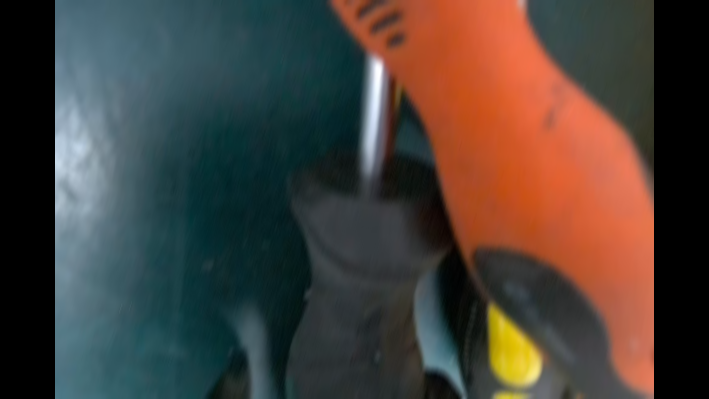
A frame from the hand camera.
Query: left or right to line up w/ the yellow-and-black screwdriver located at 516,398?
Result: right
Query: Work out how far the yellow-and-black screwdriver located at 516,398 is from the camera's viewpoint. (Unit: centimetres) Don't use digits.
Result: eight centimetres
